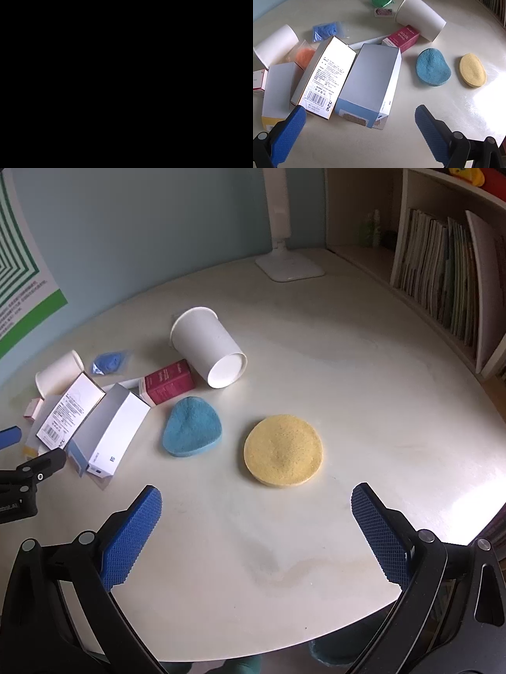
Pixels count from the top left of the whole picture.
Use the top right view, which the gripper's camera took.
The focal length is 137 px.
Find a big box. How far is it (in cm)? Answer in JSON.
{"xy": [370, 83], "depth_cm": 18.5}
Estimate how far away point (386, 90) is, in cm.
17.7
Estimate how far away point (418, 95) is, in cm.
20.6
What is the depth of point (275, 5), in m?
0.375
